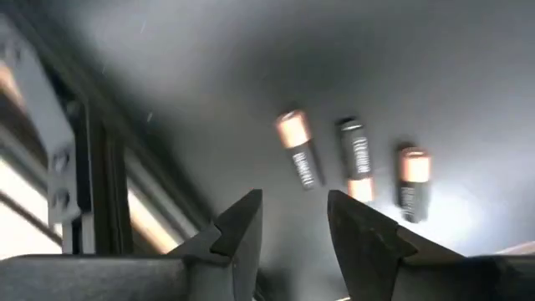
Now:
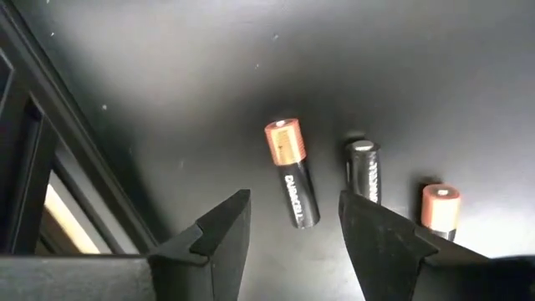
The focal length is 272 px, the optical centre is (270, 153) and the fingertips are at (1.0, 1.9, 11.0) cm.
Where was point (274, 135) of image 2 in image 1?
[284, 123]
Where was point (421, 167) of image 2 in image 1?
[398, 133]
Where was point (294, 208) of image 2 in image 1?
[305, 176]
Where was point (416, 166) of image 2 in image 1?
[394, 133]
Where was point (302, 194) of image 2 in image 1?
[310, 166]
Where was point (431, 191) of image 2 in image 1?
[407, 154]
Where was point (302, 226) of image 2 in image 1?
[312, 189]
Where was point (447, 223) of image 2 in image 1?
[422, 178]
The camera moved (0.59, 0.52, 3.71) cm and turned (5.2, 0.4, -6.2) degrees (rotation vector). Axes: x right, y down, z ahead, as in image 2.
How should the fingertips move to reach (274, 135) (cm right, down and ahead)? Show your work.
Match in image 1: (284, 123)
Lens distortion: small
Corrected for the turn = (284, 123) rotated by (-5.2, -0.4, 6.2) degrees = (284, 149)
Parallax in y = 149 - 135 = 14 px
Pixels from centre = 149 - 153 = -4 px
Depth = (focal length · move down - pixels from centre · move ahead) / parallax = (272 · 0.52 - (-4) · 3.71) / 14 = (141.44 - (-14.84)) / 14 = 156.28 / 14 = 11.2 cm
Right of the camera = (x - centre x) · depth / focal length = (274 - 270) · 11.2 / 272 = 0.2 cm
Down from the camera = (y - centre y) · depth / focal length = (135 - 153) · 11.2 / 272 = -0.7 cm
From the fingertips = (right, down, depth) - fingertips = (0.2, -0.7, 11.2) - (1.0, 1.9, 11.0) = (-0.8, -2.6, 0.2) cm
Is that point where the fingertips would close? no
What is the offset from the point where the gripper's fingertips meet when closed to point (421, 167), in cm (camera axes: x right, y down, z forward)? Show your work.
Match in image 1: (398, 133)
Lens distortion: small
Corrected for the turn = (398, 133) rotated by (-5.2, -0.4, 6.2) degrees = (396, 171)
Parallax in x = 396 - 421 = -25 px
Pixels from centre = 396 - 270 = 126 px
Depth = (focal length · move right - pixels from centre · move ahead) / parallax = (272 · 0.59 - 126 · 3.71) / (-25) = (160.48 - 467.46) / (-25) = -306.98 / (-25) = 12.3 cm
Right of the camera = (x - centre x) · depth / focal length = (421 - 270) · 12.3 / 272 = 6.8 cm
Down from the camera = (y - centre y) · depth / focal length = (167 - 153) · 12.3 / 272 = 0.6 cm
From the fingertips = (right, down, depth) - fingertips = (6.8, 0.6, 12.3) - (1.0, 1.9, 11.0) = (5.8, -1.3, 1.3) cm
Is that point where the fingertips would close? no
